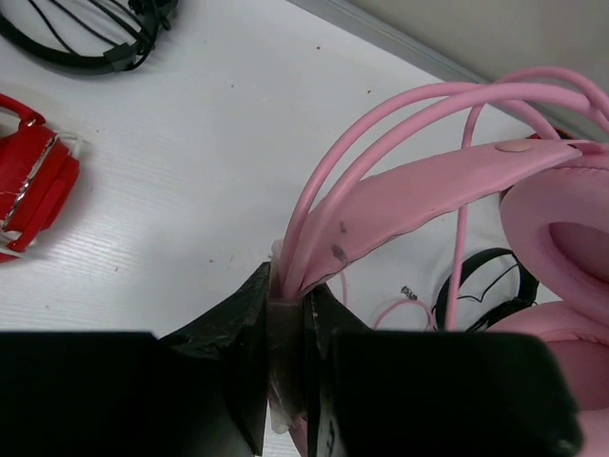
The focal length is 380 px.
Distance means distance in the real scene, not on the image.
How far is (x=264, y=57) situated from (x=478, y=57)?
32.7 cm

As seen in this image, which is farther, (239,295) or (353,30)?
(353,30)

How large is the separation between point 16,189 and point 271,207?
23.1 centimetres

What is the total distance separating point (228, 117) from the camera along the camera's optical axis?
41.1 centimetres

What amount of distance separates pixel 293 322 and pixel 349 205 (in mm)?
42

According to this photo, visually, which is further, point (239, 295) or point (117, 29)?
point (117, 29)

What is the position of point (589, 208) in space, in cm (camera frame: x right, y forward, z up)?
(11.0, 14.3, 0.9)

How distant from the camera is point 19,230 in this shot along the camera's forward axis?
288mm

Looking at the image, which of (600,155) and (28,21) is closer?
(600,155)

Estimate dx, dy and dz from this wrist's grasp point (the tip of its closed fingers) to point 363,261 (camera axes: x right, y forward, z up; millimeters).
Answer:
(80, 315, -20)

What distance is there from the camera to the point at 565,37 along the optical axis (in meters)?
0.47

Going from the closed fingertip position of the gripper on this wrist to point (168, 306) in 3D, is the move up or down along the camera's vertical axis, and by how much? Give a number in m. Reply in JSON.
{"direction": "down", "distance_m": 0.058}

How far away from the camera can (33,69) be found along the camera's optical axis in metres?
0.34

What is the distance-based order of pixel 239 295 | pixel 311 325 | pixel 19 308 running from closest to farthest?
1. pixel 311 325
2. pixel 239 295
3. pixel 19 308

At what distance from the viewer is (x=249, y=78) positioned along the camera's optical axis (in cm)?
42.3

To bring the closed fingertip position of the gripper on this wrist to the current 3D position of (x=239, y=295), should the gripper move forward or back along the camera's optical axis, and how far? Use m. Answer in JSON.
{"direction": "back", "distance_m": 0.039}

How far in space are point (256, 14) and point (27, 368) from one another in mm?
480

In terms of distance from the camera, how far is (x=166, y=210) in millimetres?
380

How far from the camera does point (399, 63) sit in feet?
1.67

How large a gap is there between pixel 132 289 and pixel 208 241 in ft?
0.29

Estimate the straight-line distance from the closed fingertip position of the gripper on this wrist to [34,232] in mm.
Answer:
252

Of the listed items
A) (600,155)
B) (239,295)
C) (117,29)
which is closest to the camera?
(239,295)

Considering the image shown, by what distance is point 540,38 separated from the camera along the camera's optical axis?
0.48 metres

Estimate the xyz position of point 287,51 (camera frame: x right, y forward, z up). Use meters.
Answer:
(-0.020, 0.444, 0.215)

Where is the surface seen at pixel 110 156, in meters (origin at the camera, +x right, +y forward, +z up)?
(-0.189, 0.363, 0.074)

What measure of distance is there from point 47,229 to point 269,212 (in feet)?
0.70

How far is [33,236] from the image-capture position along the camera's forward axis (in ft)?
0.97
